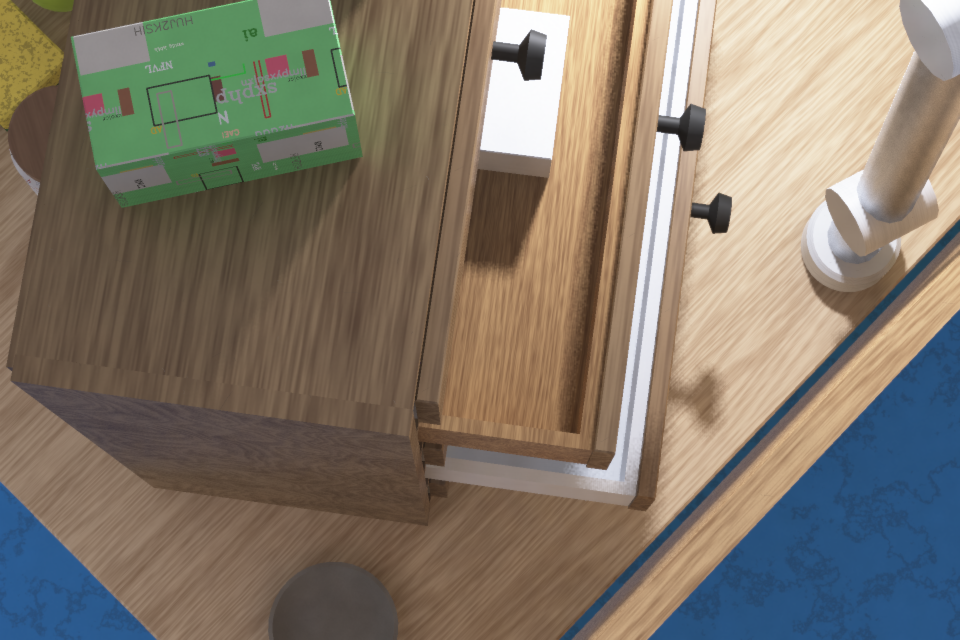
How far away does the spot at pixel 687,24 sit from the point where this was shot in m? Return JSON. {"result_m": 1.38}
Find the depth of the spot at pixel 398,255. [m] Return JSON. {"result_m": 1.04}
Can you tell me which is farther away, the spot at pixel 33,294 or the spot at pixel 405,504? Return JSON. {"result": "spot at pixel 405,504"}
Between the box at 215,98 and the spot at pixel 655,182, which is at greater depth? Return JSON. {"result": "spot at pixel 655,182"}
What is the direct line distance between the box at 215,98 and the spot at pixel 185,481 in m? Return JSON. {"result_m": 0.49}
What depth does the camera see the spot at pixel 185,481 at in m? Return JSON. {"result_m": 1.41}
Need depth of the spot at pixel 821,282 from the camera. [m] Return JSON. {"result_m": 1.51}
